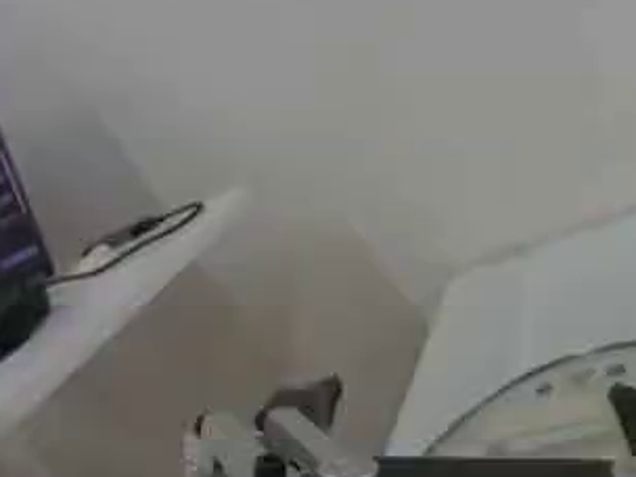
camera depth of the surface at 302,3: 0.73 m
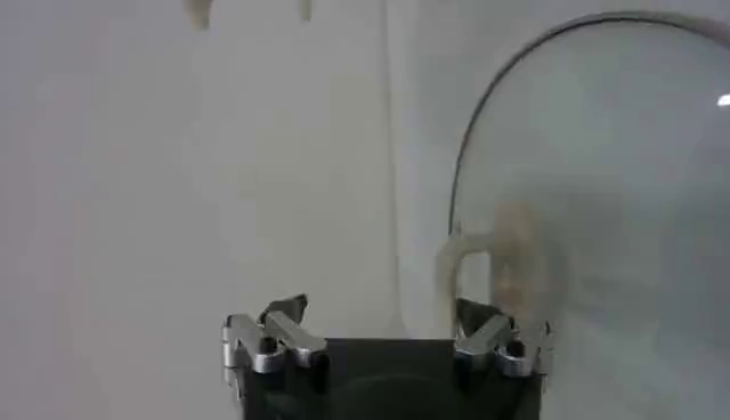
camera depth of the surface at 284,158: 0.55 m
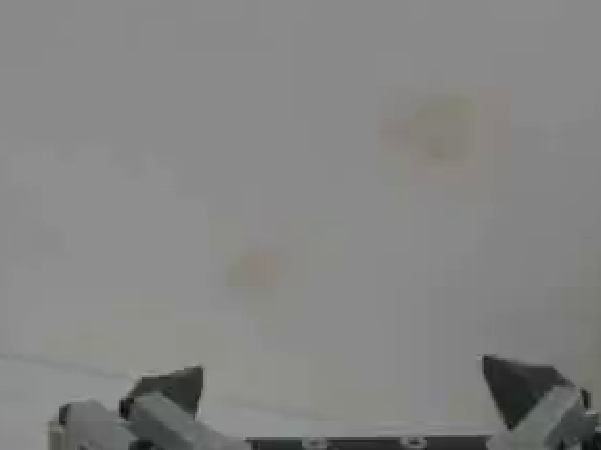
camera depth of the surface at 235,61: 0.68 m
